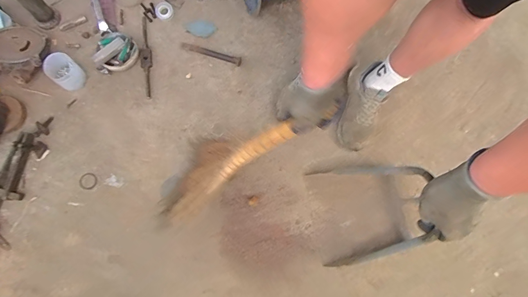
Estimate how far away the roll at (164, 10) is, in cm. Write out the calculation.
Edge pixels: (154, 10), (173, 10)
Physical span ≈ 6.7 cm
Span in the image = 173 - 154 = 19 px
Focal length ≈ 320 px
Distance from the camera = focal length * physical span / span in the image = 320 * 6.7 / 19 = 112.8 cm
